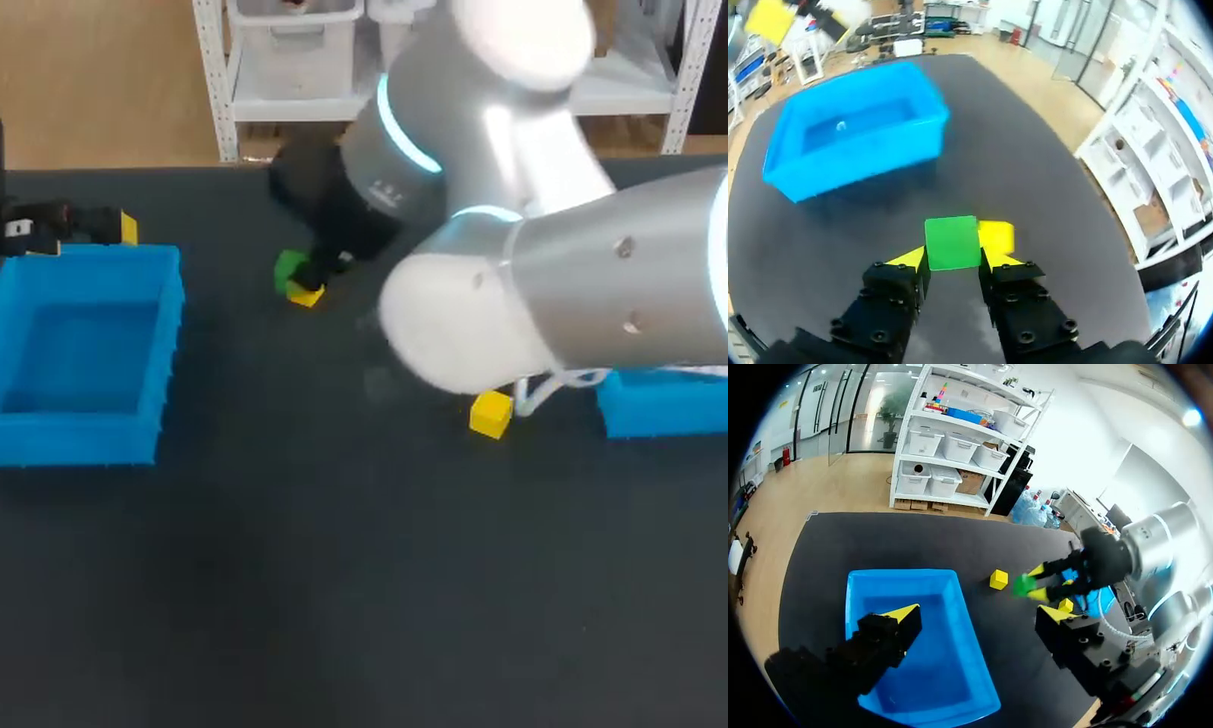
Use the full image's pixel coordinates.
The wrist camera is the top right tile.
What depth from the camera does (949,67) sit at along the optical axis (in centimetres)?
39.9

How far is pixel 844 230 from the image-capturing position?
16.7cm

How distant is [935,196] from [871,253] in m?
0.10

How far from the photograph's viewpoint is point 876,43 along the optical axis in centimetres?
222.3

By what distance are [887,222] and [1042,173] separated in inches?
8.54

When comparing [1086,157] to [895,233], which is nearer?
[895,233]

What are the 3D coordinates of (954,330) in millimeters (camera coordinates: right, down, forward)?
(-13, 145, 137)

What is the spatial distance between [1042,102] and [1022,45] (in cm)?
246.1

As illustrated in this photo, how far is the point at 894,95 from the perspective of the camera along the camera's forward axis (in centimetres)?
28.6

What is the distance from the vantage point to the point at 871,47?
2204 mm

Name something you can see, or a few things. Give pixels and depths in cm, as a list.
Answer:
- green cube [952,243]: 10.1 cm

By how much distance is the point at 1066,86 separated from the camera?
2.22 metres

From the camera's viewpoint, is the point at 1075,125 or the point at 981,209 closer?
the point at 981,209

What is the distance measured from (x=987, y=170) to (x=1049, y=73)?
294.7cm

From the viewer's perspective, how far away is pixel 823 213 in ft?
0.56

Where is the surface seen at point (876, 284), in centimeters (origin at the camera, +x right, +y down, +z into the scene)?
(-4.1, 4.6, 6.5)

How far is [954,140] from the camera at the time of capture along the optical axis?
260 millimetres

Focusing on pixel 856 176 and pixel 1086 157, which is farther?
pixel 1086 157
